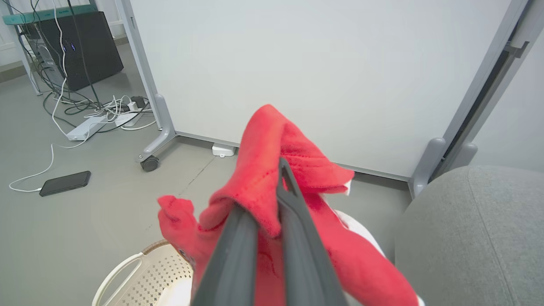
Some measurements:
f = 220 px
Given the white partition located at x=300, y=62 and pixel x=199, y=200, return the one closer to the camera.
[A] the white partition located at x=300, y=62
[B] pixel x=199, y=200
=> A
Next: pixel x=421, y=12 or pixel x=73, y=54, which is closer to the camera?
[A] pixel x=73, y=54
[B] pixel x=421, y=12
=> B
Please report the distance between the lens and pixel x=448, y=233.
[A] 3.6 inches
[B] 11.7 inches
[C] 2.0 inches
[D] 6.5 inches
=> B
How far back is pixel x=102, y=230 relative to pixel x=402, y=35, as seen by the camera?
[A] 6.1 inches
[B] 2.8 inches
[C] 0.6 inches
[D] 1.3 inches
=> A
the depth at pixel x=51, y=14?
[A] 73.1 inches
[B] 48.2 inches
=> B
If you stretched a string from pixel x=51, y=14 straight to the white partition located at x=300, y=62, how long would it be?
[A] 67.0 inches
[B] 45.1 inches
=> A
